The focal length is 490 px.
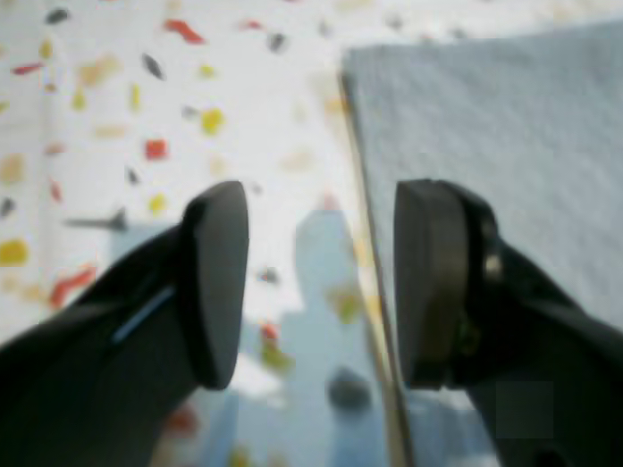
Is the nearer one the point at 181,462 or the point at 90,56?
the point at 181,462

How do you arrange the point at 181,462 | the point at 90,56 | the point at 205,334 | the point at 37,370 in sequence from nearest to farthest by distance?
the point at 37,370, the point at 205,334, the point at 181,462, the point at 90,56

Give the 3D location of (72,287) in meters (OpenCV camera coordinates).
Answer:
(-0.088, 0.020, 0.183)

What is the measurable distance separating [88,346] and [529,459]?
0.069m

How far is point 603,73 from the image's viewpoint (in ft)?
0.617

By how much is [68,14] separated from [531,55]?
20.4 cm

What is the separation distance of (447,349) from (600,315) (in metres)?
0.104

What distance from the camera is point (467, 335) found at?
85 mm

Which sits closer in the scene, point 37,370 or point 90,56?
point 37,370

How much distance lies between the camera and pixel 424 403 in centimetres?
15.7

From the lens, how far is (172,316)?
0.087m

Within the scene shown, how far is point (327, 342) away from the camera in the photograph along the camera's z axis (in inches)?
6.57

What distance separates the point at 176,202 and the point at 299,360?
77 millimetres

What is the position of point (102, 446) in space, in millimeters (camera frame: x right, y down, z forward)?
(-30, 31, 70)

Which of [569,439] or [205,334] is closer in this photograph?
[569,439]

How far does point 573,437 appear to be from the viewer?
6.3cm

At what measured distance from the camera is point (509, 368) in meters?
0.080

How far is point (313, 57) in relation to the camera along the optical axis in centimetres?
20.6

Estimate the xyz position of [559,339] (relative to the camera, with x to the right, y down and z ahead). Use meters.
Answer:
(0.035, 0.015, 0.066)

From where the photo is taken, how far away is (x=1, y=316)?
18.2 centimetres

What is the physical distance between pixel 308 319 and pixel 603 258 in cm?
10.6

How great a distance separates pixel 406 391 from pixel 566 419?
0.320 ft

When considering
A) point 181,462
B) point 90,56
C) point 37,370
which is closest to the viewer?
point 37,370
